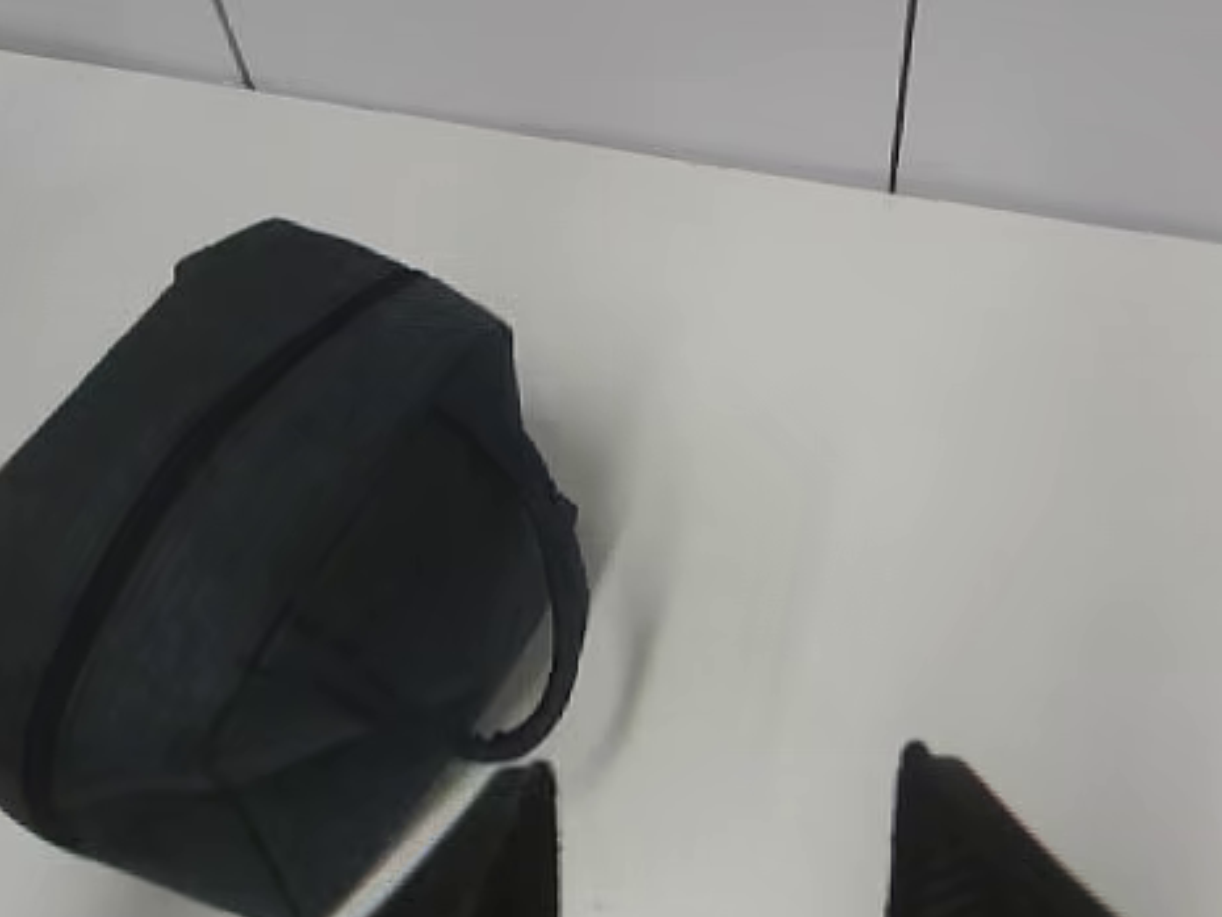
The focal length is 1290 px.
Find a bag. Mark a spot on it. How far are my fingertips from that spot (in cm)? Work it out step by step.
Where the fingertips would meet: at (721, 853), depth ~ 12.1 cm
Bag: at (216, 624), depth ~ 35.2 cm
Forward = object depth - fingertip depth = 35.2 - 12.1 = 23.1 cm
Right of the fingertips ~ -13.9 cm
Down from the fingertips ~ -1.4 cm
Distance = sqrt(forward**2 + right**2 + down**2) = sqrt(23.1**2 + (-13.9)**2 + (-1.4)**2) = 27.0 cm
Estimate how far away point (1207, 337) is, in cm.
66.9
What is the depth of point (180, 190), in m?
0.756
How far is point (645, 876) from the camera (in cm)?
52.7
